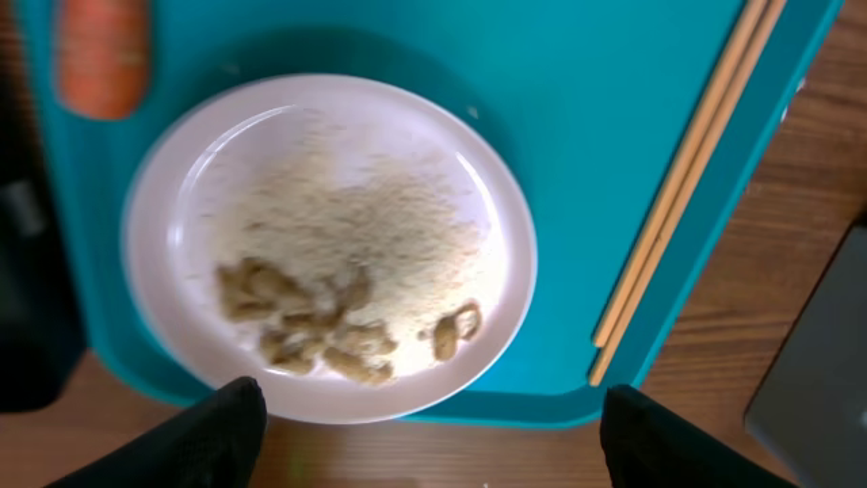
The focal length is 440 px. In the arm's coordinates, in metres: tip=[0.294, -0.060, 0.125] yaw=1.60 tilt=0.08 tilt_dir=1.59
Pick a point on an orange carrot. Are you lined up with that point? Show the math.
Orange carrot: pixel (103, 29)
Where the gripper would land: (412, 202)
Error right in the image ≈ -0.105 m
Error up in the image ≈ 0.071 m
Image right, in the arm's axes = (cos(yaw), sin(yaw)) = (cos(1.60), sin(1.60)) = (-0.029, 1.000)
Image up, in the arm's axes = (-sin(yaw), cos(yaw)) = (-1.000, -0.029)
Move = error right × image right + error up × image up = -0.105 × (-0.029, 1.000) + 0.071 × (-1.000, -0.029) = (-0.068, -0.107) m
Goal = tip + move = (0.294, -0.060) + (-0.068, -0.107) = (0.226, -0.167) m
Length of the move = √((-0.068)² + (-0.107)²) = 0.127 m
Lined up (within 0.02 m)? 0.127 ≥ 0.02, so no
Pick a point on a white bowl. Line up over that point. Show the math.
White bowl: pixel (236, 133)
Where the gripper would land: (412, 202)
Error right in the image ≈ -0.075 m
Error up in the image ≈ 0.031 m
Image right, in the arm's axes = (cos(yaw), sin(yaw)) = (cos(1.60), sin(1.60)) = (-0.029, 1.000)
Image up, in the arm's axes = (-sin(yaw), cos(yaw)) = (-1.000, -0.029)
Move = error right × image right + error up × image up = -0.075 × (-0.029, 1.000) + 0.031 × (-1.000, -0.029) = (-0.029, -0.076) m
Goal = tip + move = (0.294, -0.060) + (-0.029, -0.076) = (0.265, -0.136) m
Length of the move = √((-0.029)² + (-0.076)²) = 0.081 m
Lined up to begin with (within 0.02 m)? 0.081 ≥ 0.02, so no
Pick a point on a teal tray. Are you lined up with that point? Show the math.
Teal tray: pixel (579, 73)
Where the gripper would land: (412, 202)
Error right in the image ≈ 0.073 m
Error up in the image ≈ 0.056 m
Image right, in the arm's axes = (cos(yaw), sin(yaw)) = (cos(1.60), sin(1.60)) = (-0.029, 1.000)
Image up, in the arm's axes = (-sin(yaw), cos(yaw)) = (-1.000, -0.029)
Move = error right × image right + error up × image up = 0.073 × (-0.029, 1.000) + 0.056 × (-1.000, -0.029) = (-0.058, 0.071) m
Goal = tip + move = (0.294, -0.060) + (-0.058, 0.071) = (0.236, 0.011) m
Length of the move = √((-0.058)² + 0.071²) = 0.092 m
Lined up (within 0.02 m)? 0.092 ≥ 0.02, so no
